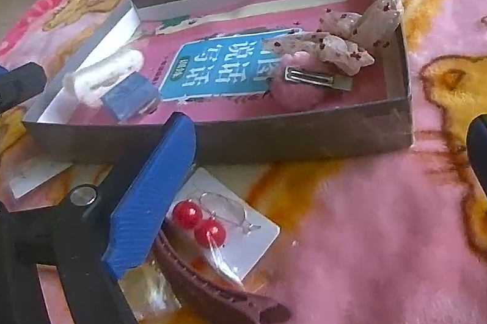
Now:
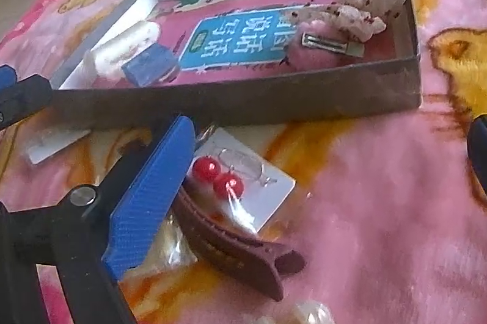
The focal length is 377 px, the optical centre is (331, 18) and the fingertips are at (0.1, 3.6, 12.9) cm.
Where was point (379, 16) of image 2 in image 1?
[367, 49]
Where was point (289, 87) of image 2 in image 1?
[273, 126]
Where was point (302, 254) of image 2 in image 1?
[287, 306]
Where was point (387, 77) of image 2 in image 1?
[376, 119]
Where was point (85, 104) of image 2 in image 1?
[66, 137]
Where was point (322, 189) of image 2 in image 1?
[308, 236]
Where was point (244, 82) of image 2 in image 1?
[226, 120]
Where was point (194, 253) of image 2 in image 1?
[178, 299]
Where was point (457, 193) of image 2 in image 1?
[451, 240]
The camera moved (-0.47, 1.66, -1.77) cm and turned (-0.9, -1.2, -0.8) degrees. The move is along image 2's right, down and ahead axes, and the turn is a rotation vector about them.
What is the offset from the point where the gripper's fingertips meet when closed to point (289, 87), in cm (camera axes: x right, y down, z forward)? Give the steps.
Match in image 1: (273, 126)
Lens distortion: too large to triangulate
Depth ≈ 21.3 cm
Right of the camera = (x - centre x) * depth / focal length = (289 - 331) * 21.3 / 377 = -2.4 cm
Down from the camera = (y - centre y) * depth / focal length = (87 - 18) * 21.3 / 377 = 3.9 cm
From the fingertips = (right, down, depth) - fingertips = (-2.4, 3.9, 21.3) - (0.1, 3.6, 12.9) = (-2.5, 0.3, 8.4) cm
Is that point where the fingertips would close? no
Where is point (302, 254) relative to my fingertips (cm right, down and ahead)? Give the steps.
Match in image 1: (287, 306)
Lens distortion: too large to triangulate
Depth ≈ 16.1 cm
Right of the camera ≈ -1.5 cm
Down from the camera ≈ 11.8 cm
From the fingertips = (right, down, depth) - fingertips = (-1.5, 11.8, 16.1) - (0.1, 3.6, 12.9) = (-1.6, 8.2, 3.2) cm
Is that point where the fingertips would close? no
